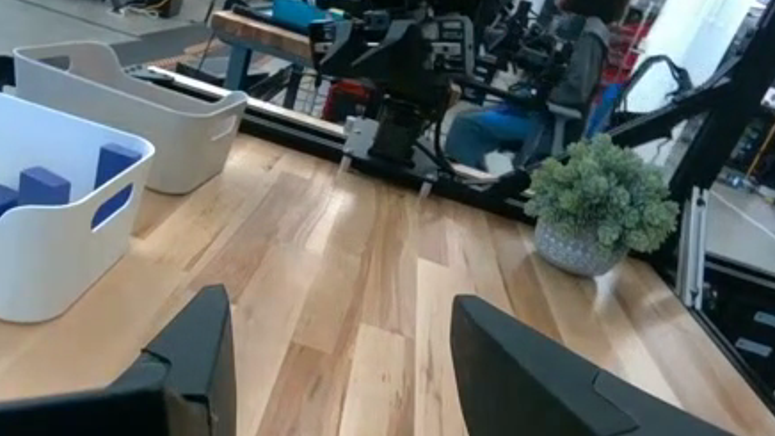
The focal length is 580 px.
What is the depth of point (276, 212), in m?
0.568
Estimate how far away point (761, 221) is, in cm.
371.9
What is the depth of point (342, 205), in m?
0.630
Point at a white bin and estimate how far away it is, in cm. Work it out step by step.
Position in the image: (89, 88)
Opposite edges: (17, 77), (228, 152)
Size in pixels = sqrt((228 - 17)**2 + (152 - 77)**2) = 224 px
True size ~ 20.0 cm
Distance = focal length * true size / size in pixels = 580 * 20.0 / 224 = 51.8 cm
